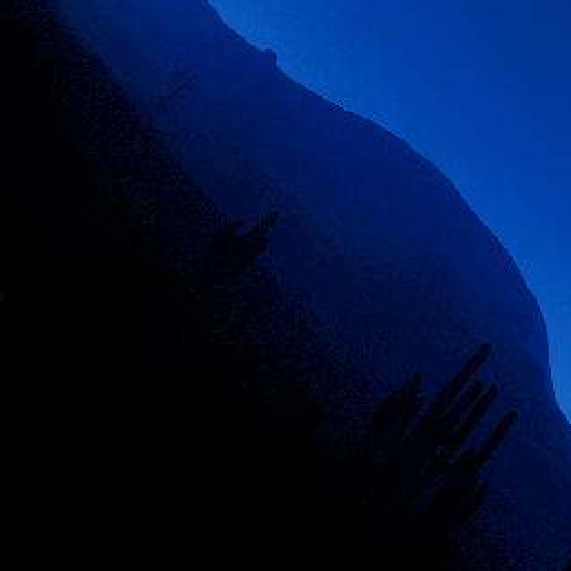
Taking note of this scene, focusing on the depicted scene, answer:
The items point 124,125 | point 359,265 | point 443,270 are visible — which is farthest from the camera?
point 443,270

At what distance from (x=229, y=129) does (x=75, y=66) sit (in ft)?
148

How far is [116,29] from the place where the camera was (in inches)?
2712

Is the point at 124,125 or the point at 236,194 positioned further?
the point at 236,194

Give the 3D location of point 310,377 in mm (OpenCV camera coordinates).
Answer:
(1366, 4546, 30075)

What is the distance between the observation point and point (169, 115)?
64.0 metres

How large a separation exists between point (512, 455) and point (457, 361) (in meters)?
10.1

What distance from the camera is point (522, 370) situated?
203ft

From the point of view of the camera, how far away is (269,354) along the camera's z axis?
1066 inches

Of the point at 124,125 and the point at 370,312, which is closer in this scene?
the point at 124,125

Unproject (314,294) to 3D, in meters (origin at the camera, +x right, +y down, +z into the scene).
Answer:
(2.66, 0.59, 51.58)

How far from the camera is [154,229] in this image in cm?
2529

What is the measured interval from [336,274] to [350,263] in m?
4.15

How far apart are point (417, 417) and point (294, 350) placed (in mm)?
19859

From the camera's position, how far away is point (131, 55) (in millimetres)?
66785

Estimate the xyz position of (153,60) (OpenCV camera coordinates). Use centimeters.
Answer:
(-1681, -2896, 7361)

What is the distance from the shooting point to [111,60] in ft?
208

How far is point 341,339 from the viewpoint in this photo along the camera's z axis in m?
48.5

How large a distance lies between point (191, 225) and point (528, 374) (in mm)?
47288

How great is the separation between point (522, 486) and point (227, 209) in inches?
1303

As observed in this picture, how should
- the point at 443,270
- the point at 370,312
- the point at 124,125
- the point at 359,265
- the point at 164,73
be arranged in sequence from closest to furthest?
the point at 124,125 < the point at 370,312 < the point at 359,265 < the point at 443,270 < the point at 164,73

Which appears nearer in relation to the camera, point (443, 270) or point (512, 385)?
point (512, 385)

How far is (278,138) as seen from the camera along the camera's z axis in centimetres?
7631
